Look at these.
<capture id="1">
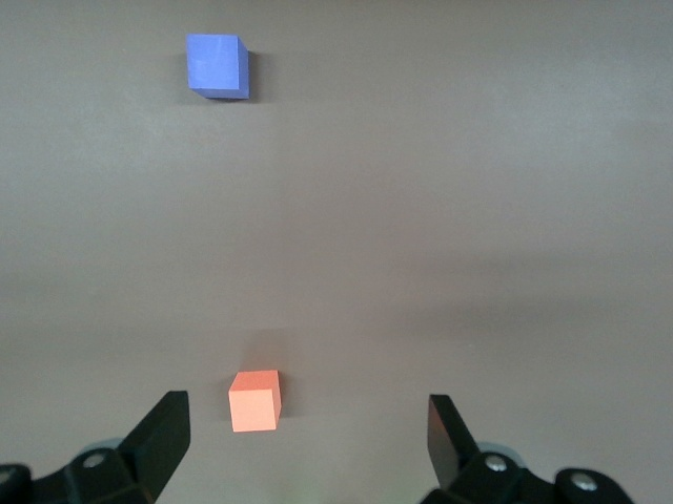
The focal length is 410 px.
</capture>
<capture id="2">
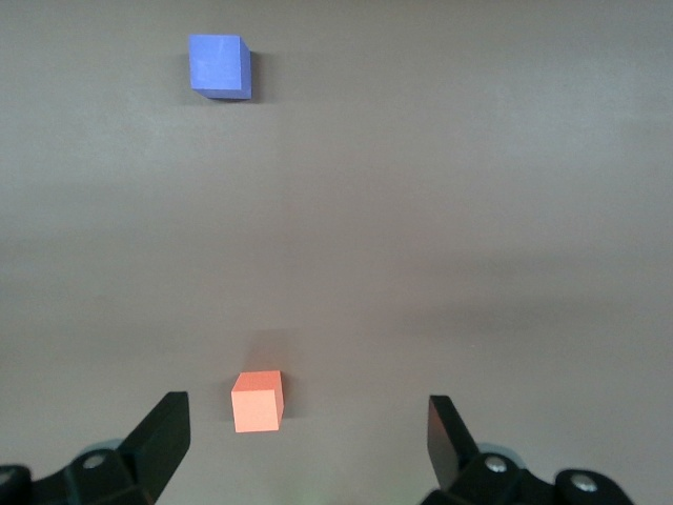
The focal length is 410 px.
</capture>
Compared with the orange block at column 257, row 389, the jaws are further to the right in the image.
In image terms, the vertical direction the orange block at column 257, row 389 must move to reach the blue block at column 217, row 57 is up.
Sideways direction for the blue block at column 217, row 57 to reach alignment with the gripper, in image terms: right.
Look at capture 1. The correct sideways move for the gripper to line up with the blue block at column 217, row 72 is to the left.
